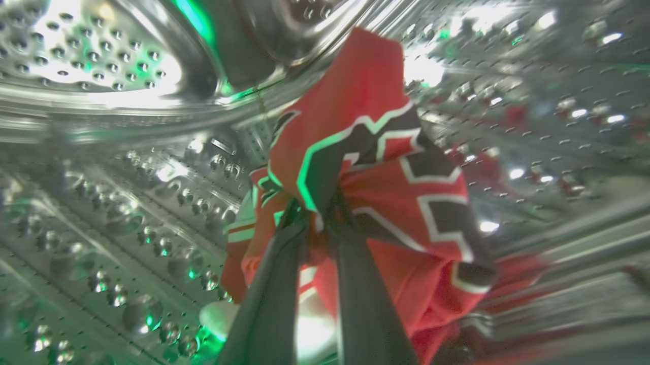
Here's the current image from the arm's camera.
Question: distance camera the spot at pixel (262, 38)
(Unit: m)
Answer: Around 0.269 metres

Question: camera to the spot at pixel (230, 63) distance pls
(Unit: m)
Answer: Around 0.280 metres

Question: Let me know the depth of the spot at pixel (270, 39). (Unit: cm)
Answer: Around 27.4 centimetres

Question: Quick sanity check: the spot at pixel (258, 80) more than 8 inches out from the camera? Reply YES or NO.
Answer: YES

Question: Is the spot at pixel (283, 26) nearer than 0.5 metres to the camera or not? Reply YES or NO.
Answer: YES

